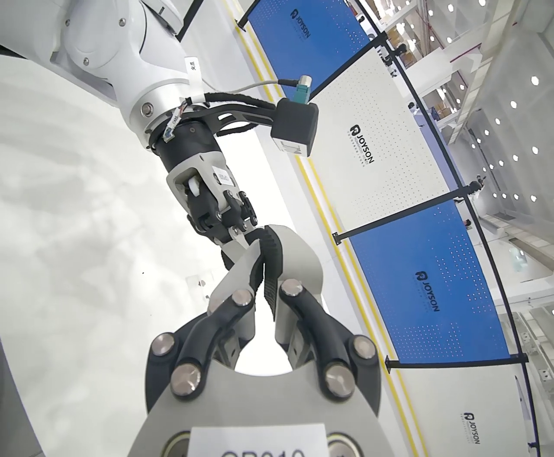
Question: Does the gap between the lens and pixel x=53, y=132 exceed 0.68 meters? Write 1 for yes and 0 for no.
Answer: 0

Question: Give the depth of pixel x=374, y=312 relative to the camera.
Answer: 2.16 meters

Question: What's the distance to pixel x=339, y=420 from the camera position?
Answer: 0.05 meters

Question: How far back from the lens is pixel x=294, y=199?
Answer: 1.90 meters

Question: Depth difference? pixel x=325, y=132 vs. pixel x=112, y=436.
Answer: 1.73 meters

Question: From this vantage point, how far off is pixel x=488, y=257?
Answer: 1.52 meters

